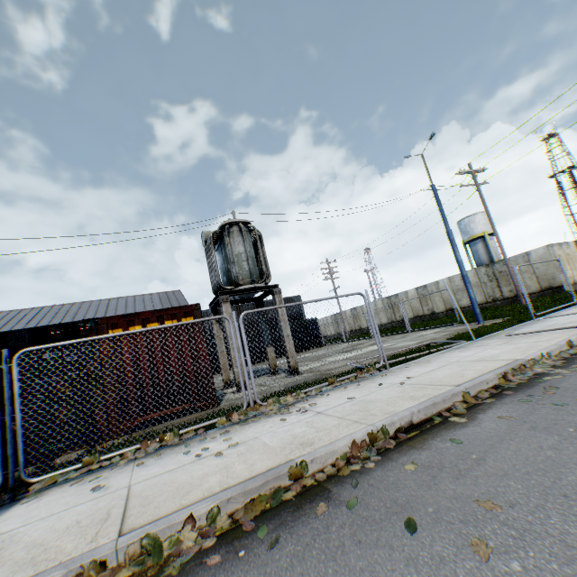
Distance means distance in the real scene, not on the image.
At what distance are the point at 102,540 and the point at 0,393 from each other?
3455 millimetres

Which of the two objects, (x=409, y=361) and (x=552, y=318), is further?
(x=552, y=318)

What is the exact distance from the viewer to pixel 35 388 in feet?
21.6

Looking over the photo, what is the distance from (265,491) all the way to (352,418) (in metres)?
1.77

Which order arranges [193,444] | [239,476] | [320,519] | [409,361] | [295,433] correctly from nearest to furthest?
1. [320,519]
2. [239,476]
3. [295,433]
4. [193,444]
5. [409,361]

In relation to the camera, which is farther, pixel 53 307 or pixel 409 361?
pixel 53 307

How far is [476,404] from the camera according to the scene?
4.28 m

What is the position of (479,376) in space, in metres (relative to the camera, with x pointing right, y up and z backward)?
(3.30, -1.52, -4.99)

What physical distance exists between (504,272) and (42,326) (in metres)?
26.6

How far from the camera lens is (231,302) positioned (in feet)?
42.7

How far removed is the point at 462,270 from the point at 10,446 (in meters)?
17.2

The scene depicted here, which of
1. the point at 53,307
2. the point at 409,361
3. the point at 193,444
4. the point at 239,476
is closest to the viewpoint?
the point at 239,476

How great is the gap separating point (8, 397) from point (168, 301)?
5291 centimetres

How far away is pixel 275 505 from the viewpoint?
9.35ft

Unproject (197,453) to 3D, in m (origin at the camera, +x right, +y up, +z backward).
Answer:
(-1.30, -2.37, -4.12)

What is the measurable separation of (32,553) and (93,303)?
201ft

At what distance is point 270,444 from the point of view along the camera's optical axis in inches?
159

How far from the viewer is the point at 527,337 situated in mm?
7590

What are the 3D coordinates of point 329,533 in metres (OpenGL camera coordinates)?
(0.32, -1.93, -2.28)

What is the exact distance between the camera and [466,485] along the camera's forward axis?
2469 mm

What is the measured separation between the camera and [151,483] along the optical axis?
3.62 meters

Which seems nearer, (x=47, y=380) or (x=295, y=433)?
(x=295, y=433)

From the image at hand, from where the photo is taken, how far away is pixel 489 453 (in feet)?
9.43
